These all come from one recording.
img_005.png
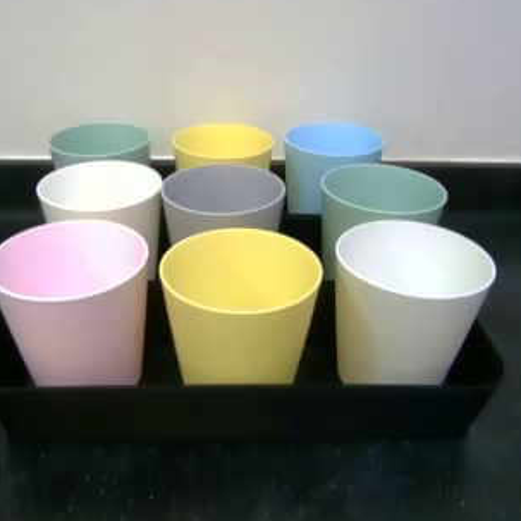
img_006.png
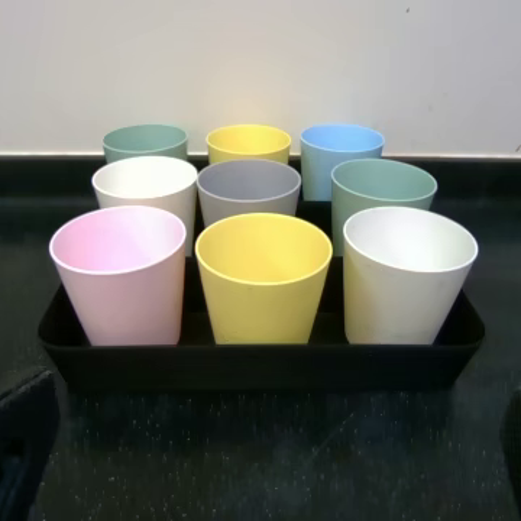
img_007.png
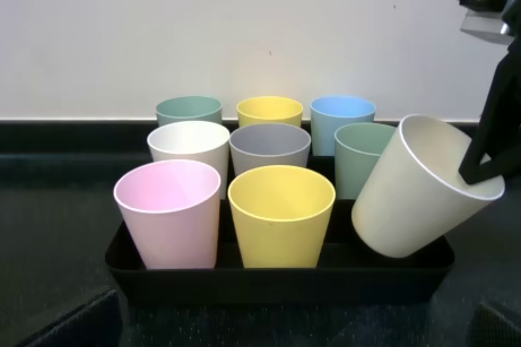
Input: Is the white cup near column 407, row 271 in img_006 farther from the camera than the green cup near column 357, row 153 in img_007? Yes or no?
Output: No
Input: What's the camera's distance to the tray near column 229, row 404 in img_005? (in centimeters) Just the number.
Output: 26.7
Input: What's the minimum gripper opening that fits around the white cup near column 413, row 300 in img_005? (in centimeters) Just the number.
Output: 6.6
